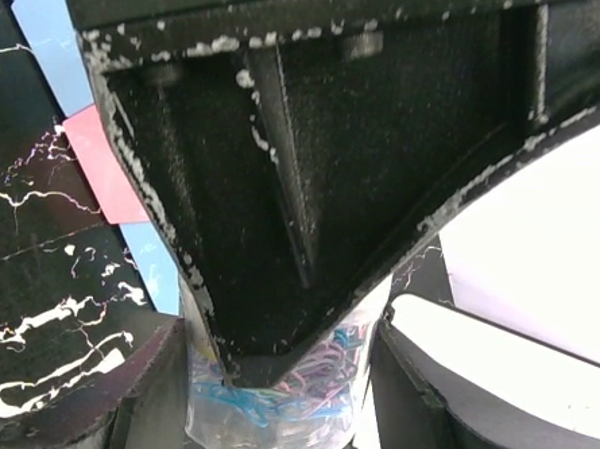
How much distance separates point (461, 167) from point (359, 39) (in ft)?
0.082

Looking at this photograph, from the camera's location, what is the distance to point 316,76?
3.20 inches

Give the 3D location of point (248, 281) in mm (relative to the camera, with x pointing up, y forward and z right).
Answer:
(-11, 100, -10)

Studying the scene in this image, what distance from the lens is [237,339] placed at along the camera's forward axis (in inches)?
4.28

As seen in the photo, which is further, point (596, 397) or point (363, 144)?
point (596, 397)

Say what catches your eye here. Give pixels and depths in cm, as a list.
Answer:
- tub (277, 407): 12.6 cm

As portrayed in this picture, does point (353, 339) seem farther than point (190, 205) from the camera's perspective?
Yes

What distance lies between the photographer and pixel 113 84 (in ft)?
0.251

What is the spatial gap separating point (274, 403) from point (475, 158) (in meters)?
0.076

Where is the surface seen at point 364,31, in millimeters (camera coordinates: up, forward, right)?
(24, 69, 8)

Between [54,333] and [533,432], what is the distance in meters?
0.314

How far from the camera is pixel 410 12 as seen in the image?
0.215ft

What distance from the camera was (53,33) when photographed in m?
0.301

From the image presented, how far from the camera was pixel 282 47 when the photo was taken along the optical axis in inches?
3.10

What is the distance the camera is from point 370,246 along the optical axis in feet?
0.309

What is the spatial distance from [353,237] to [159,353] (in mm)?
51

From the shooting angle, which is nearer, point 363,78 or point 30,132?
point 363,78

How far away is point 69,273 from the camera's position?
1.084ft
